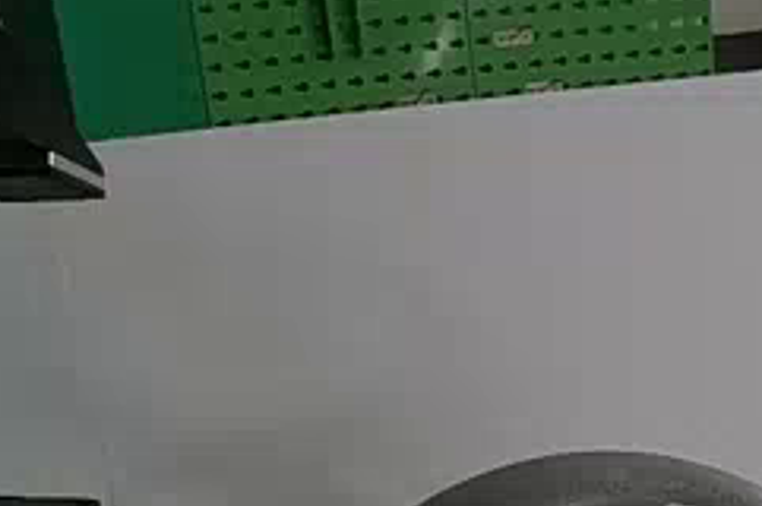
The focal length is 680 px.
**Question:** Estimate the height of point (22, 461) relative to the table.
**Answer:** approximately 0.0 inches

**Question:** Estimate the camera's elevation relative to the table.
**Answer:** approximately 17.0 inches

